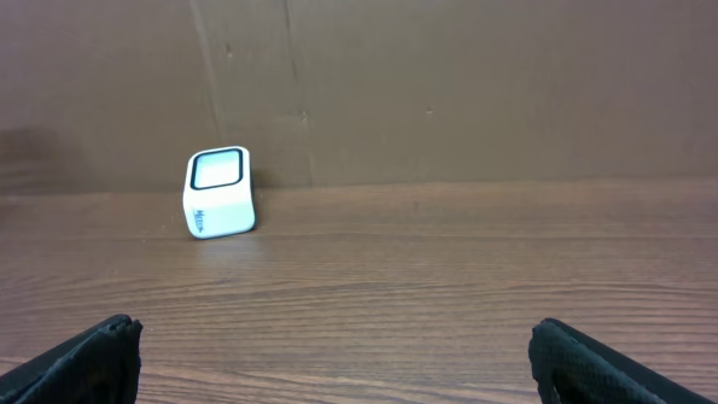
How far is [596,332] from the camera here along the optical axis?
33.0 cm

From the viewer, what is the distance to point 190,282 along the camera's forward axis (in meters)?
0.438

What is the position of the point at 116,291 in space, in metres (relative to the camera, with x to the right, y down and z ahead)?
(-0.276, 0.102, 0.435)

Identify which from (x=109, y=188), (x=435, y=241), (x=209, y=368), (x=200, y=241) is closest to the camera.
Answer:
(x=209, y=368)

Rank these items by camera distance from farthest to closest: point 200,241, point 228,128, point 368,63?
point 228,128 > point 368,63 > point 200,241

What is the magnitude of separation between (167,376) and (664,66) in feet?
2.208

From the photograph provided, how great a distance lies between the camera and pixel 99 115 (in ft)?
2.160

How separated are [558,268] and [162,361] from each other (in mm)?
392

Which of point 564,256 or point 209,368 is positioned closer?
point 209,368

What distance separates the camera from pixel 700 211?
48.6cm

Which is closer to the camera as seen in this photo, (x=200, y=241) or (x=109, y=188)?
(x=200, y=241)

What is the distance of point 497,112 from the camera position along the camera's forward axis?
56.9cm

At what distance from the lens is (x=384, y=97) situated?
1.904 feet

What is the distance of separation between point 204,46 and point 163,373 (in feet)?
1.525

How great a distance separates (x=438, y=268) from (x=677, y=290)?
0.216 m

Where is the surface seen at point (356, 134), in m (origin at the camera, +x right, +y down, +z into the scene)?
(-0.004, -0.106, 0.612)

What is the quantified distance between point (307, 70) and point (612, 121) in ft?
1.445

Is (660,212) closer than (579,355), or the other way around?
(579,355)

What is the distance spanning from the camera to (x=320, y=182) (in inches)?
25.90

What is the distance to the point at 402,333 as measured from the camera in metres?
0.346

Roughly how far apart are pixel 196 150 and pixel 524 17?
54.1cm

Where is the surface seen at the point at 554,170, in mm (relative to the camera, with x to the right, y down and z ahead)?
(293, -47, 596)

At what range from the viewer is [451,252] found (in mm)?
451
